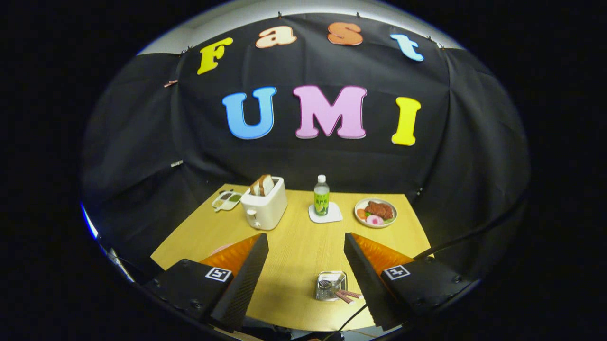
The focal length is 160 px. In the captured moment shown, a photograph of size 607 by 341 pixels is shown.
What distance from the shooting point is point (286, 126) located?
2.432ft

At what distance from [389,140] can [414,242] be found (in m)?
0.567

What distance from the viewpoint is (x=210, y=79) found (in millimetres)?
611

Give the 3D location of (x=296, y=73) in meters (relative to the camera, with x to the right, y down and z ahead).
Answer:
(-0.052, -0.561, 0.578)

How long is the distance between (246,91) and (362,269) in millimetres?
894

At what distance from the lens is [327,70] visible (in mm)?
551

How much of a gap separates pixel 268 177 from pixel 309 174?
0.966 ft

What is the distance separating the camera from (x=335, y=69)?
54.4 centimetres

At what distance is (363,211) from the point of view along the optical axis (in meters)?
0.657

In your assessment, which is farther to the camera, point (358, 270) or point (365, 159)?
point (365, 159)

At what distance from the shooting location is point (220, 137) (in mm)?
824

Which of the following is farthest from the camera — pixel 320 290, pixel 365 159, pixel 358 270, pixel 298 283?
pixel 365 159

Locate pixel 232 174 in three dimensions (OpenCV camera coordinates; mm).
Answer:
(-509, -23, 973)

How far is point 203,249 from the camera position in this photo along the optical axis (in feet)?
1.536

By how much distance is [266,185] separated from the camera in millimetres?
617

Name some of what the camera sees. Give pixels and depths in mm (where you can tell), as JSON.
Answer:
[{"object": "boxy cream toaster", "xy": [264, 204], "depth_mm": 539}, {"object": "green bottle", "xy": [321, 196], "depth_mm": 604}, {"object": "wooden table", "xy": [294, 255], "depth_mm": 481}, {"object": "wire holder", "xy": [330, 285]}, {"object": "small tray", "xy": [226, 200], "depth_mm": 812}]

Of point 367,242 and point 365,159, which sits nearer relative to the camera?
point 367,242

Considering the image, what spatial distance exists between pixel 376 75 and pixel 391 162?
0.532m
